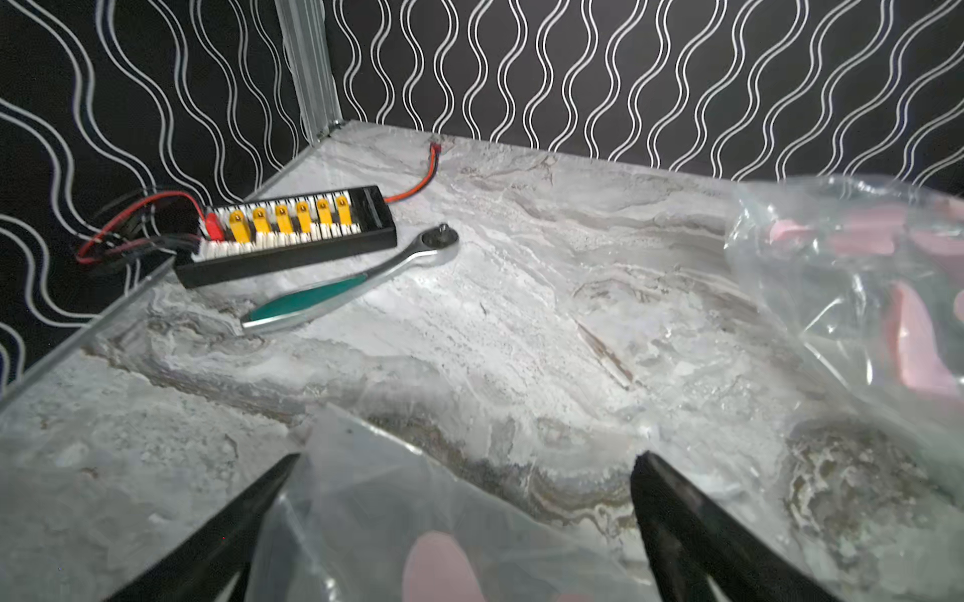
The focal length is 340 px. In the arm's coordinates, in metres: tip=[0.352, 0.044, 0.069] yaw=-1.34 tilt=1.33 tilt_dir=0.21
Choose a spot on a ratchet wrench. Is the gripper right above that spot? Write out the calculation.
Ratchet wrench: pixel (299, 306)
Where the gripper would land: (460, 541)
Error right in the image ≈ -0.100 m
Error up in the image ≈ 0.105 m
Image right, in the arm's axes = (cos(yaw), sin(yaw)) = (cos(-1.34), sin(-1.34)) = (0.229, -0.973)
Image up, in the arm's axes = (-sin(yaw), cos(yaw)) = (0.973, 0.229)
Move = error right × image right + error up × image up = -0.100 × (0.229, -0.973) + 0.105 × (0.973, 0.229) = (0.079, 0.121) m
New position = tip + move = (0.352, 0.044) + (0.079, 0.121) = (0.431, 0.165) m
Distance to move = √(0.079² + 0.121²) = 0.145 m
Lined up (within 0.02 m)? 0.145 ≥ 0.02, so no
